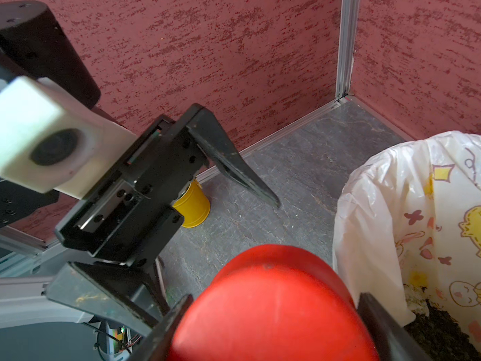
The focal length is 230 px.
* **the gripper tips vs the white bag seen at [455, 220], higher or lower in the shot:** lower
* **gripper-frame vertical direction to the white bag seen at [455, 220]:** down
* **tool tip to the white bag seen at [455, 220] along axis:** 158 mm
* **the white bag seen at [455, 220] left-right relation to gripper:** right
